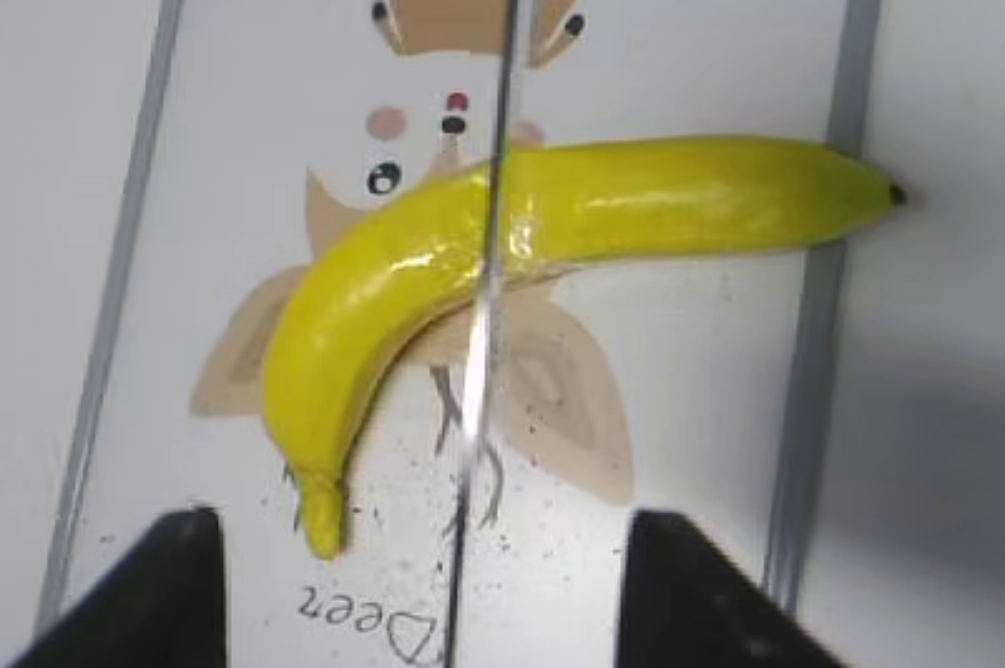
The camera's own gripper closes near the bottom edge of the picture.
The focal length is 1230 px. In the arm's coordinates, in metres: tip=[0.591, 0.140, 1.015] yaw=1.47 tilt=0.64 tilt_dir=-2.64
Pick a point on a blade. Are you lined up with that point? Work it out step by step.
Blade: at (521, 11)
Where the gripper would land if it went straight down: (738, 522)
Offset right in the image ≈ -0.060 m
Offset up in the image ≈ 0.152 m
Image right, in the arm's axes = (cos(yaw), sin(yaw)) = (cos(1.47), sin(1.47)) = (0.101, 0.995)
Image up, in the arm's axes = (-sin(yaw), cos(yaw)) = (-0.995, 0.101)
Move = offset right × image right + offset up × image up = -0.060 × (0.101, 0.995) + 0.152 × (-0.995, 0.101) = (-0.157, -0.044) m
Target = tip + move = (0.591, 0.140) + (-0.157, -0.044) = (0.434, 0.096) m
Distance to move = √((-0.157)² + (-0.044)²) = 0.163 m
Lined up (within 0.02 m)? 0.163 ≥ 0.02, so no
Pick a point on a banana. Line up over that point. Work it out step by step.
Banana: at (667, 194)
Where the gripper would land if it went straight down: (738, 522)
Offset right in the image ≈ -0.010 m
Offset up in the image ≈ 0.083 m
Image right, in the arm's axes = (cos(yaw), sin(yaw)) = (cos(1.47), sin(1.47)) = (0.101, 0.995)
Image up, in the arm's axes = (-sin(yaw), cos(yaw)) = (-0.995, 0.101)
Move = offset right × image right + offset up × image up = -0.010 × (0.101, 0.995) + 0.083 × (-0.995, 0.101) = (-0.084, -0.002) m
Target = tip + move = (0.591, 0.140) + (-0.084, -0.002) = (0.507, 0.138) m
Distance to move = √((-0.084)² + (-0.002)²) = 0.084 m
Already lined up (within 0.02 m)? 0.084 ≥ 0.02, so no
